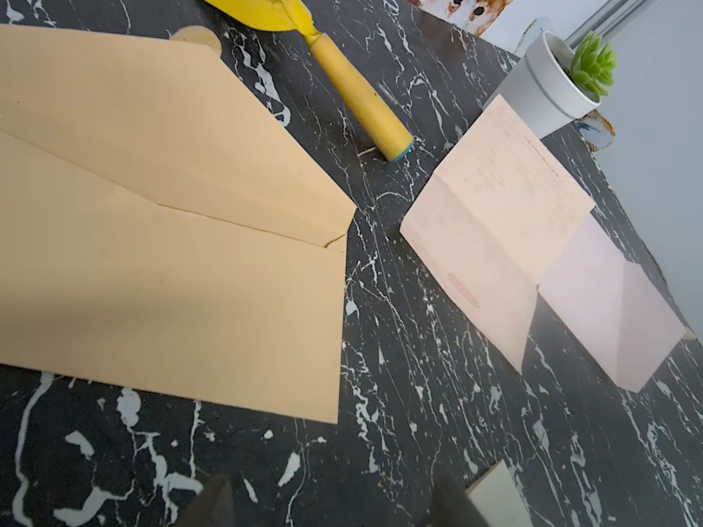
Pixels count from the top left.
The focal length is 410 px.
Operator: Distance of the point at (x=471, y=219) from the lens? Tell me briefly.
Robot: From where the picture was taken, the point at (x=471, y=219) is about 360 mm away.
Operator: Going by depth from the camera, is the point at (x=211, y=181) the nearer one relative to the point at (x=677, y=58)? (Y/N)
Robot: Y
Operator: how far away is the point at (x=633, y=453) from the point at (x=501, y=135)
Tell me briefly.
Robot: Going straight from the point at (x=501, y=135) to the point at (x=633, y=453) covers 284 mm.
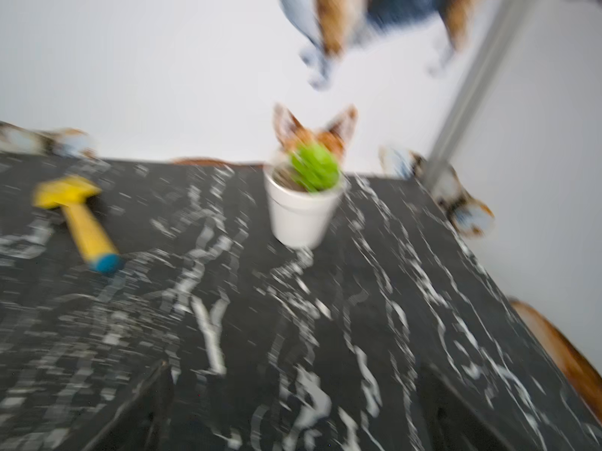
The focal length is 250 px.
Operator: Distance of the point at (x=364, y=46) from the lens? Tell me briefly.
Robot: From where the picture was taken, the point at (x=364, y=46) is about 400 mm away.
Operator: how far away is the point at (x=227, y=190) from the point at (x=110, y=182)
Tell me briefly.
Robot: Going straight from the point at (x=110, y=182) to the point at (x=227, y=190) covers 181 mm.
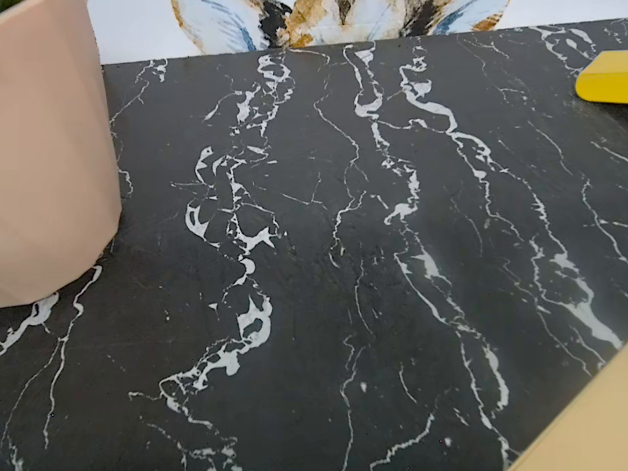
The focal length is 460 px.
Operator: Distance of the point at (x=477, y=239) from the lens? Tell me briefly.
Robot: From where the picture was taken, the point at (x=477, y=239) is about 247 mm away.
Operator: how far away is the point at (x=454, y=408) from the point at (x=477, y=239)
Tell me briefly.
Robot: Going straight from the point at (x=477, y=239) to the point at (x=454, y=408) covers 92 mm.
